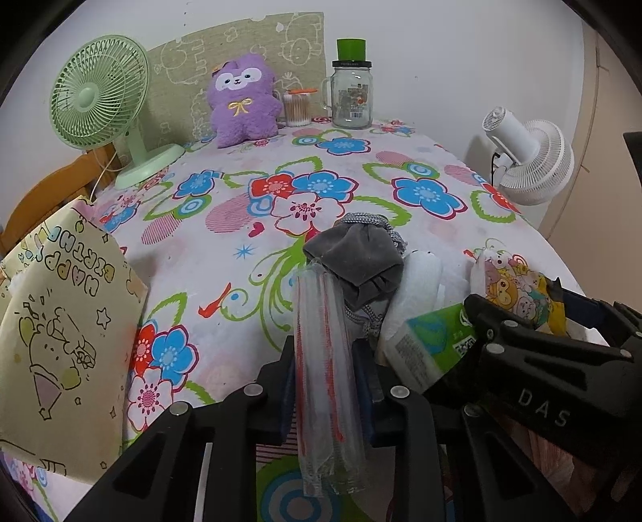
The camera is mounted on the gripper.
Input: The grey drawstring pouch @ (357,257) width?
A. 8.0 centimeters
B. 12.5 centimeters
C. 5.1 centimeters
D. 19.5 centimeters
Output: C. 5.1 centimeters
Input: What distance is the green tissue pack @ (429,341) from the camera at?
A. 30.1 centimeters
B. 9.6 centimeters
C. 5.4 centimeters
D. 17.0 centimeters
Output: B. 9.6 centimeters
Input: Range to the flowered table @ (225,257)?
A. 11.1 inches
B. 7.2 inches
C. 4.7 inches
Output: B. 7.2 inches
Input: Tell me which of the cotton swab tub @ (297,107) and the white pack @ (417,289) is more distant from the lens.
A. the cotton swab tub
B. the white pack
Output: A. the cotton swab tub
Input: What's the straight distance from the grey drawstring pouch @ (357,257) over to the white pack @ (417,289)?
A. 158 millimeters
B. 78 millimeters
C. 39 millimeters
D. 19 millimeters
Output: C. 39 millimeters
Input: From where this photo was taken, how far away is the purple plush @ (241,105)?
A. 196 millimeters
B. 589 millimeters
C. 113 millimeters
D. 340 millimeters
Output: D. 340 millimeters
